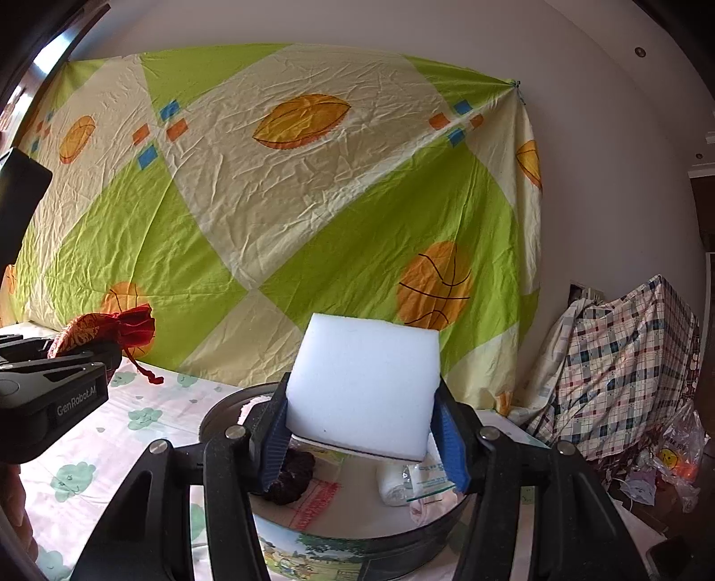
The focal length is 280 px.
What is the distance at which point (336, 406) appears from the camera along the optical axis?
0.093m

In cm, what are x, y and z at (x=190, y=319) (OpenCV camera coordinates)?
(-28.0, 1.9, 39.0)

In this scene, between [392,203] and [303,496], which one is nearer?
[303,496]

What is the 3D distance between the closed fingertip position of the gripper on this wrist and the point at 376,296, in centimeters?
32.5

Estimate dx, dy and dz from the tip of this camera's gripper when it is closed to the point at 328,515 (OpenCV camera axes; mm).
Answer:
(-29, 144, 57)

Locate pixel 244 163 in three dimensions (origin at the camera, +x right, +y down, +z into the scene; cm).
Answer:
(-18.3, -22.7, 36.2)

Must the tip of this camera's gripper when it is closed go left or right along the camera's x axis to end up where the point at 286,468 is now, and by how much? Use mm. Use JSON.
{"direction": "left", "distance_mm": 61}

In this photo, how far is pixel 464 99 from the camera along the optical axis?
0.416 meters

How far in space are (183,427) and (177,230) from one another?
0.294 meters

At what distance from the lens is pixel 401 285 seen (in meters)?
0.449

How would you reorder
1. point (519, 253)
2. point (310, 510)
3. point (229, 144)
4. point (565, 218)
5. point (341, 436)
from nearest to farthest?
1. point (341, 436)
2. point (310, 510)
3. point (229, 144)
4. point (519, 253)
5. point (565, 218)

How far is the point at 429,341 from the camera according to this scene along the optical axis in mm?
108

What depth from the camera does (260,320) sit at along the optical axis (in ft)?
1.387

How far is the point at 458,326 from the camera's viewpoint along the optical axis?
18.38 inches

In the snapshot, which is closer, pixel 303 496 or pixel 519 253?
pixel 303 496

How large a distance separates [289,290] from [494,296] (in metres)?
0.355

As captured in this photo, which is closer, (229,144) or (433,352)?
(433,352)

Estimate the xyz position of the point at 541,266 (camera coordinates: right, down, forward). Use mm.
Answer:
(368, -84, 468)

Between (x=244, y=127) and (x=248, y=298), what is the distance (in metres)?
0.289

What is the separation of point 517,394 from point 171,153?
0.825m

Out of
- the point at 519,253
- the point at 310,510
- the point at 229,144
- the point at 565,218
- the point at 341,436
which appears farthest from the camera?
the point at 565,218

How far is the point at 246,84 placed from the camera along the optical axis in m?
0.337

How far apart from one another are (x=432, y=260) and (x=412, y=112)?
28.0 centimetres

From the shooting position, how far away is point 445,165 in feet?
1.406

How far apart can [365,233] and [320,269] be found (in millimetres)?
92

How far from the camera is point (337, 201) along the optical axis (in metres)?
0.397

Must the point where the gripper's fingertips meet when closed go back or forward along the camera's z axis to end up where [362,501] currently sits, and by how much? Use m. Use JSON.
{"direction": "forward", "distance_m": 0.083}
